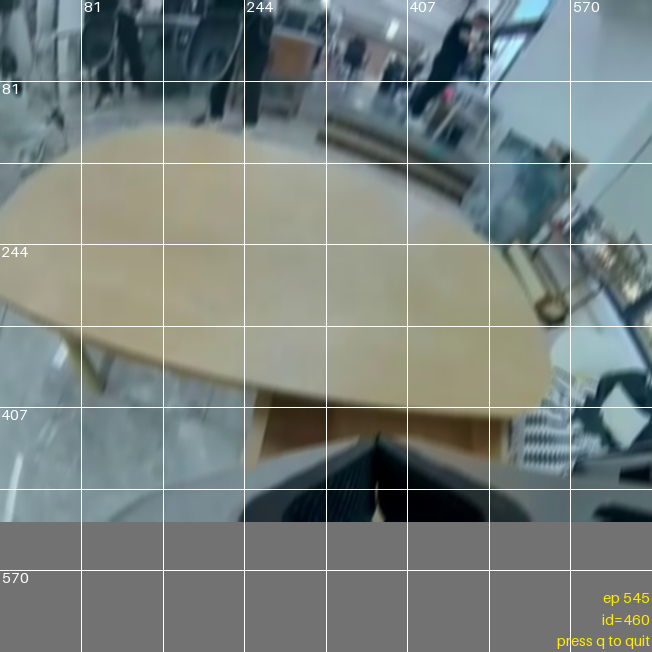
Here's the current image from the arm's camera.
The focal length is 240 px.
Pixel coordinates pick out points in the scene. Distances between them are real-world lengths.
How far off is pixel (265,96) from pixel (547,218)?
~2.49 metres.
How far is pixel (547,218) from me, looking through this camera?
~1.36 metres.
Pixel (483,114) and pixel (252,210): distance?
~3.14 metres.
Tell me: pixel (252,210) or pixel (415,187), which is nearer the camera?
Pixel (252,210).
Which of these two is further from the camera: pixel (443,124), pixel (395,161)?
Pixel (443,124).
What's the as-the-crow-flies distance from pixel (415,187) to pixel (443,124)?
~1.14 metres.
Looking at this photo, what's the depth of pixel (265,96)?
~2.13 metres.
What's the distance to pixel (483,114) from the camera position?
~2.34 metres.
